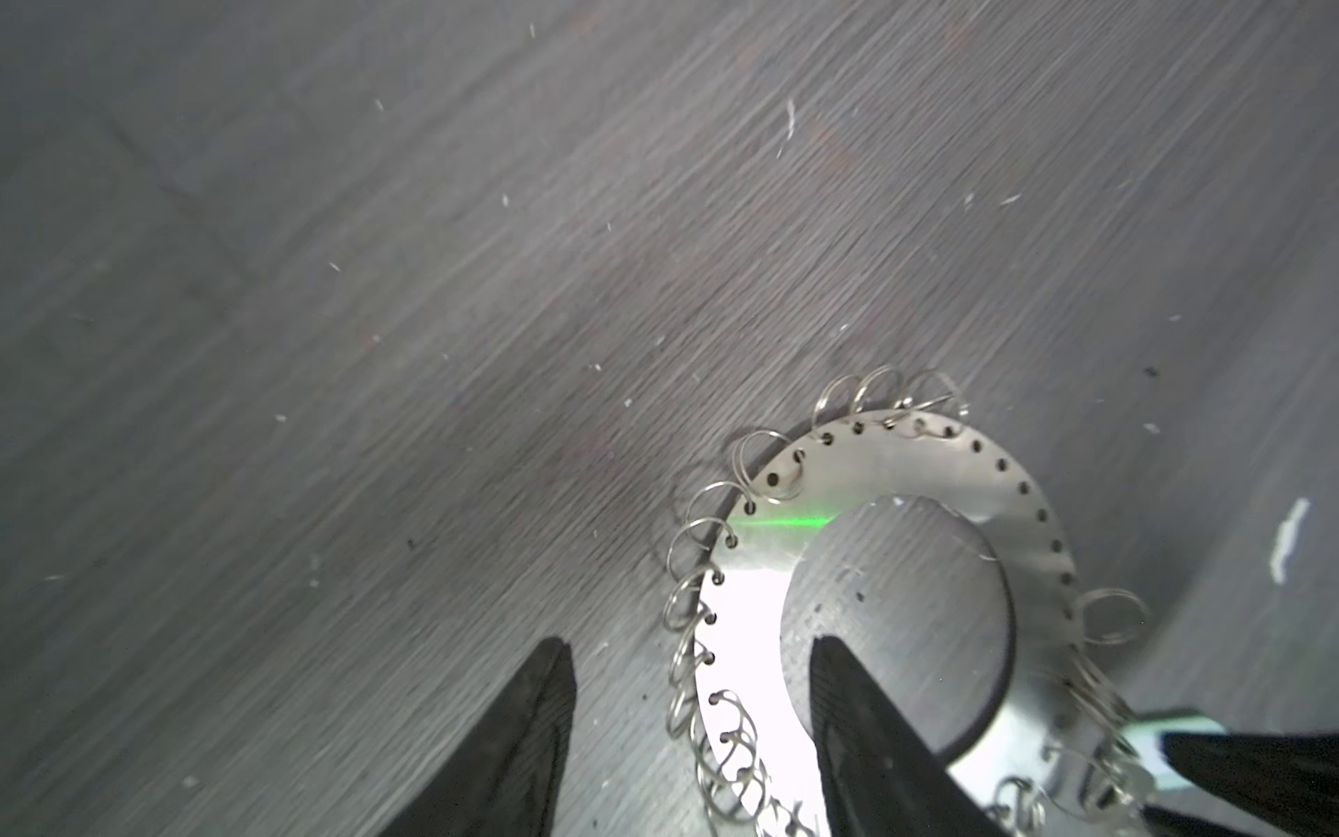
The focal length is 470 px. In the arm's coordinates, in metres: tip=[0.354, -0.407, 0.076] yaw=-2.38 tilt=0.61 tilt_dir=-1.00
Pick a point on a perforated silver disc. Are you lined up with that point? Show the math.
Perforated silver disc: at (909, 460)
Going straight down, the gripper lands at: (658, 597)
Offset right in the picture ≈ 0.087 m
Offset up in the picture ≈ 0.040 m
Picture right, in the arm's axes = (cos(yaw), sin(yaw)) = (cos(-2.38), sin(-2.38)) = (-0.724, -0.690)
Picture up, in the arm's axes = (-sin(yaw), cos(yaw)) = (0.690, -0.724)
Move = offset right × picture right + offset up × picture up = 0.087 × (-0.724, -0.690) + 0.040 × (0.690, -0.724) = (-0.035, -0.089) m
Goal = tip + move = (0.354, -0.407) + (-0.035, -0.089) = (0.319, -0.496) m
Distance to move = √((-0.035)² + (-0.089)²) = 0.096 m
Lined up (within 0.02 m)? 0.096 ≥ 0.02, so no
